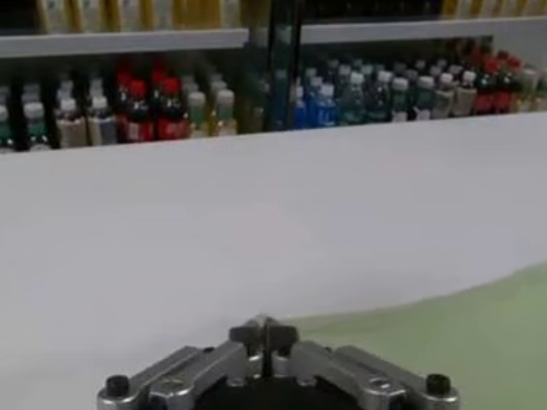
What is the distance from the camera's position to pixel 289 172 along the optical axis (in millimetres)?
372

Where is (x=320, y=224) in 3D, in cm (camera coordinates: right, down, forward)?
(2.9, 1.3, 31.7)

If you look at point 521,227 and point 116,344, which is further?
point 521,227

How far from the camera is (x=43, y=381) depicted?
7.75 inches

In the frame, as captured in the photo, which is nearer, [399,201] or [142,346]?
[142,346]

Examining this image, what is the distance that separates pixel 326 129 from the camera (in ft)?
1.458

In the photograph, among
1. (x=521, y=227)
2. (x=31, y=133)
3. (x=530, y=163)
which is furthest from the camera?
(x=31, y=133)

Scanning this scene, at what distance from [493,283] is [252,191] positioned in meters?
0.161

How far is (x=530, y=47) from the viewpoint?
159.2 centimetres

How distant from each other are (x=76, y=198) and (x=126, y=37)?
2.480ft

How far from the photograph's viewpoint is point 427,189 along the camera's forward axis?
36.8 centimetres

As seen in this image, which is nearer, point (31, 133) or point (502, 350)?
point (502, 350)

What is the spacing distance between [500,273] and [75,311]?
0.238m

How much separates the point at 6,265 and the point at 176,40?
0.852 meters

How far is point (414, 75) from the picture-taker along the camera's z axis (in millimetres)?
1355

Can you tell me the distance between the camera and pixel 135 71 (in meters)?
1.143

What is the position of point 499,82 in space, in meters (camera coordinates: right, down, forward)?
(0.630, -0.342, 1.421)

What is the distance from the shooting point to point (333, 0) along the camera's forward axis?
1.150 m

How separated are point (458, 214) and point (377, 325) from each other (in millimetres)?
133

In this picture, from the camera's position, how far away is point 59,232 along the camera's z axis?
284 millimetres

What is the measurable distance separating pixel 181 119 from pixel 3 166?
0.800 metres

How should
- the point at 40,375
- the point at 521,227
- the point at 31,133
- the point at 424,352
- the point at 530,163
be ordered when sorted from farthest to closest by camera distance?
the point at 31,133
the point at 530,163
the point at 521,227
the point at 424,352
the point at 40,375

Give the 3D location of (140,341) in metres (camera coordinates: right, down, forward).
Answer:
(-0.063, 0.064, 0.221)
